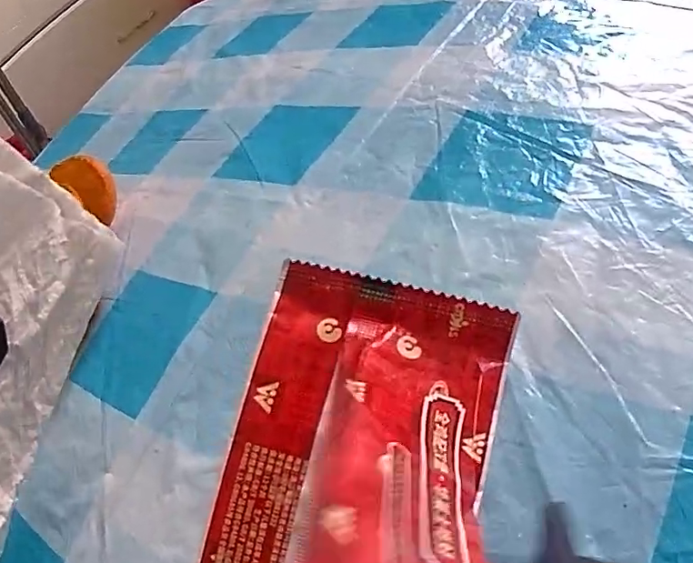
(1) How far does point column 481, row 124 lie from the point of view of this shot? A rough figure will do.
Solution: 0.22 metres
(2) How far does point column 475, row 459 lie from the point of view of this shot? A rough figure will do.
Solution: 0.13 metres
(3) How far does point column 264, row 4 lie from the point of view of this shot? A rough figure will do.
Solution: 0.42 metres
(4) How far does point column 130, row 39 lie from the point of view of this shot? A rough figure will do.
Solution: 1.34 metres
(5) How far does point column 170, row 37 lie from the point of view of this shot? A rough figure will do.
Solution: 0.44 metres
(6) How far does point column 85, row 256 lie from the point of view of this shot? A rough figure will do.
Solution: 0.17 metres
